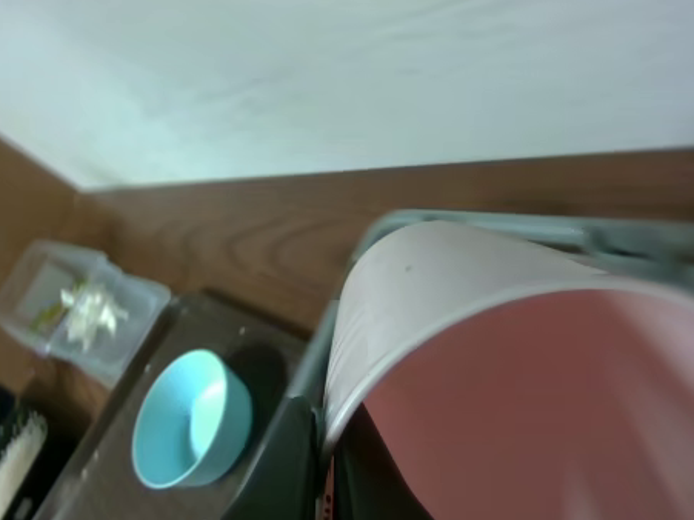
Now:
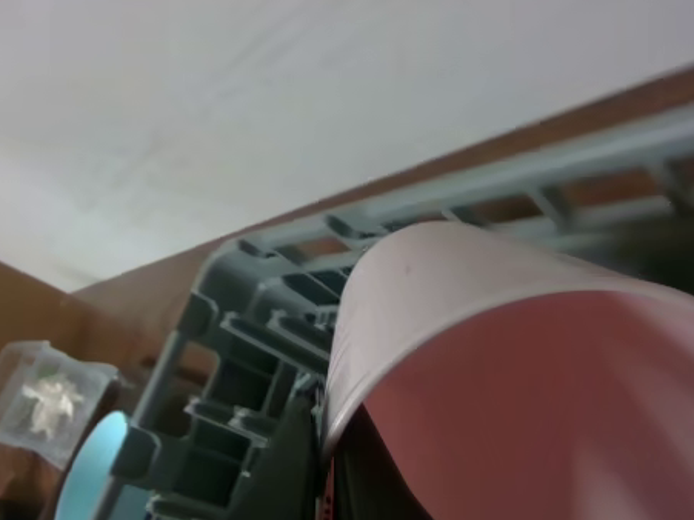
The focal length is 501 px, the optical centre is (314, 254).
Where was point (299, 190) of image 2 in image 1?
[429, 150]
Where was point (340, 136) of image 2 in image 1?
[518, 109]
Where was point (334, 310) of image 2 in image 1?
hidden
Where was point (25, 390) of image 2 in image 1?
[62, 295]
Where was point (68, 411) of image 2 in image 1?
[109, 325]
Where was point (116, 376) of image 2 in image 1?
[171, 300]
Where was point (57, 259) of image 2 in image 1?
[86, 155]
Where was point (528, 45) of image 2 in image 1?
out of view
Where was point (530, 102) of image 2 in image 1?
out of view
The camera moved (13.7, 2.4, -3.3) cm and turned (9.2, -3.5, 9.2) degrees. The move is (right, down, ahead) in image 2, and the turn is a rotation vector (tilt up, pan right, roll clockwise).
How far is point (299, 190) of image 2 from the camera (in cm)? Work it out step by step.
Match in image 1: (429, 150)
Lens distortion: small
Corrected for the turn = (429, 150) rotated by (-9.2, 3.5, -9.2) degrees = (447, 211)
Parallax in x = 447 - 299 = 148 px
Pixels from centre = 447 - 314 = 133 px
Depth = (focal length * move right - pixels from centre * move ahead) / parallax = (501 * 13.7 - 133 * (-3.3)) / 148 = (6863.7 - (-438.9)) / 148 = 7302.6 / 148 = 49.3 cm
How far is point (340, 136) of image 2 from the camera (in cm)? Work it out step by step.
Match in image 1: (518, 109)
Lens distortion: small
Corrected for the turn = (518, 109) rotated by (-9.2, 3.5, -9.2) degrees = (527, 158)
Parallax in x = 527 - 340 = 187 px
Pixels from centre = 527 - 314 = 213 px
Depth = (focal length * move right - pixels from centre * move ahead) / parallax = (501 * 13.7 - 213 * (-3.3)) / 187 = (6863.7 - (-702.9)) / 187 = 7566.6 / 187 = 40.5 cm
